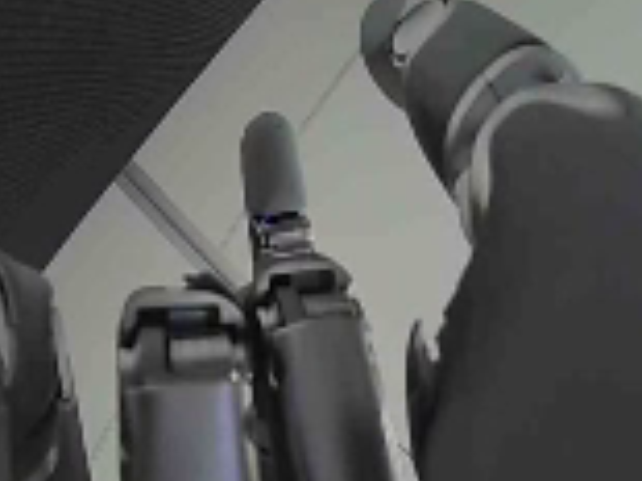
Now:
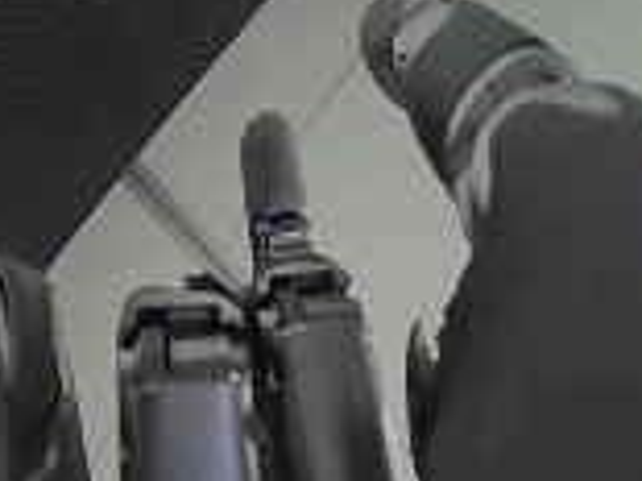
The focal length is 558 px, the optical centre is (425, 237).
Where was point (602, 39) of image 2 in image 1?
[599, 39]
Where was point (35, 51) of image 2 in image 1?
[27, 55]
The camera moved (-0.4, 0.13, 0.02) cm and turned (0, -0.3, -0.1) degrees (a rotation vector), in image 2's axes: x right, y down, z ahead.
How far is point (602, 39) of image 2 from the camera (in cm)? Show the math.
Match in image 1: (599, 39)
Lens distortion: too large to triangulate
Estimated depth: about 148.6 cm
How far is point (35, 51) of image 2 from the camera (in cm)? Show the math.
Match in image 1: (27, 55)
Lens distortion: too large to triangulate
Estimated depth: about 32.3 cm
